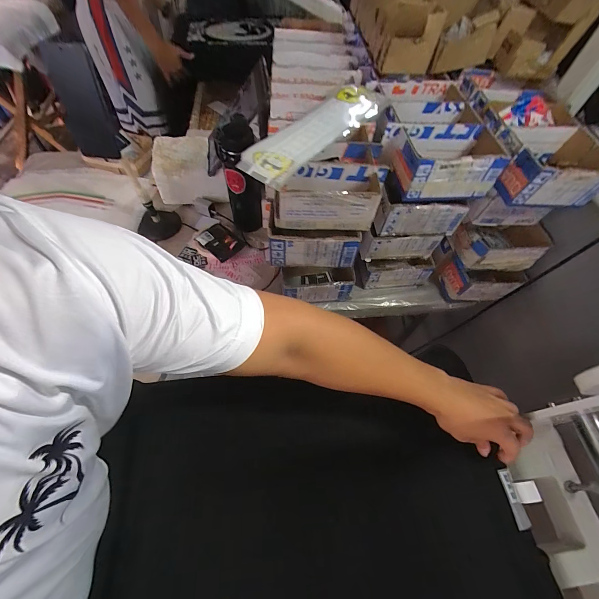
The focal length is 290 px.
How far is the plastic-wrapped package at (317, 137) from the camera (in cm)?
47.4
